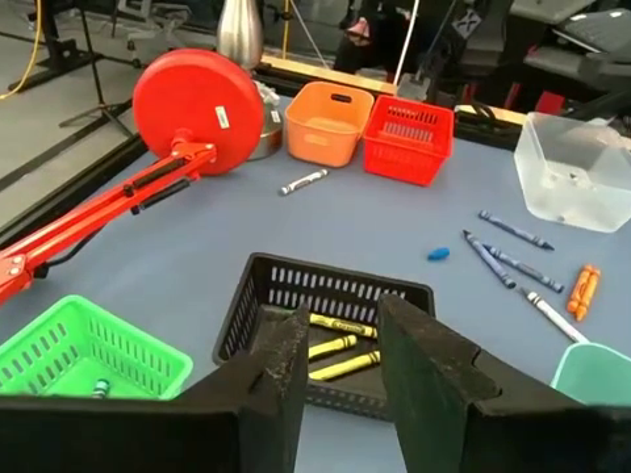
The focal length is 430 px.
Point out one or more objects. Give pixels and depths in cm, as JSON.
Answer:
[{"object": "black tray", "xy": [324, 322], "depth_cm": 37.4}]

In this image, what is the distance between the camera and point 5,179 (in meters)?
1.75

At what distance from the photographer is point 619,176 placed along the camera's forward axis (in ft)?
1.92

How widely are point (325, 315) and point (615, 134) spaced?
535mm

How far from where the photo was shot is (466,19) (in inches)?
24.46

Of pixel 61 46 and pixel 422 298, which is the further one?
pixel 61 46

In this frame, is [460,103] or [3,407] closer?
[3,407]

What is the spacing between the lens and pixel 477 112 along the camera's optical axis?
0.73m

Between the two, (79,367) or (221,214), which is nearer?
(79,367)

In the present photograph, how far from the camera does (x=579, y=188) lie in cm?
51.8

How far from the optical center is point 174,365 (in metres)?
0.28

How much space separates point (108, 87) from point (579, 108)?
8.321ft

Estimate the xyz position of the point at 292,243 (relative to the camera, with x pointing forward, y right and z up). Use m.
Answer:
(0.460, -0.026, -0.008)

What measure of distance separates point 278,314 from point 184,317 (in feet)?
0.27

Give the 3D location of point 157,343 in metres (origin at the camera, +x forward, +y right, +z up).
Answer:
(0.279, -0.106, -0.072)

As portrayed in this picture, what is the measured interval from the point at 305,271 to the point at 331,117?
1.249ft

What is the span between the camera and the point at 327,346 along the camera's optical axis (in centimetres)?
35.7

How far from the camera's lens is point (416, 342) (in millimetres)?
77
